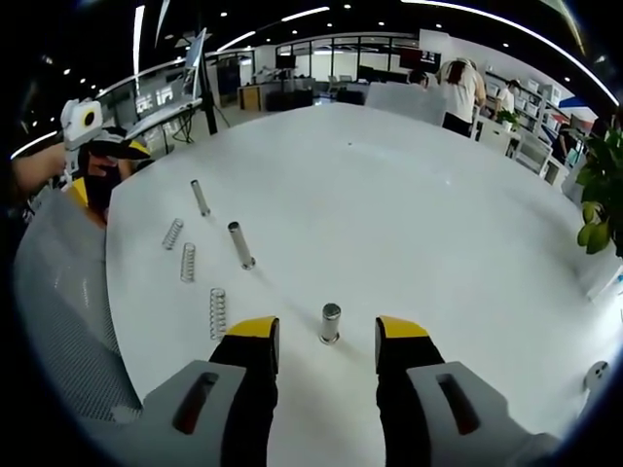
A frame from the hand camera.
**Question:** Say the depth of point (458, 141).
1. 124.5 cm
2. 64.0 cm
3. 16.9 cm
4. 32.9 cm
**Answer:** 2. 64.0 cm

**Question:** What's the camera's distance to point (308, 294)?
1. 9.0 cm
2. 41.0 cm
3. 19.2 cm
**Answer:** 3. 19.2 cm

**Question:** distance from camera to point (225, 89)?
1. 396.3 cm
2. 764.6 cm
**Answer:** 1. 396.3 cm

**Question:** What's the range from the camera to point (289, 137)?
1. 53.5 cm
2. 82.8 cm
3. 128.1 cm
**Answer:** 1. 53.5 cm

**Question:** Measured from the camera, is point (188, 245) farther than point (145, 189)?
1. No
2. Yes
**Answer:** 1. No

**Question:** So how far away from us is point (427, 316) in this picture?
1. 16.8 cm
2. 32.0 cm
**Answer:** 1. 16.8 cm

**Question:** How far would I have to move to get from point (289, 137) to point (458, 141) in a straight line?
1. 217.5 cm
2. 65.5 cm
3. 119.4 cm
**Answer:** 2. 65.5 cm

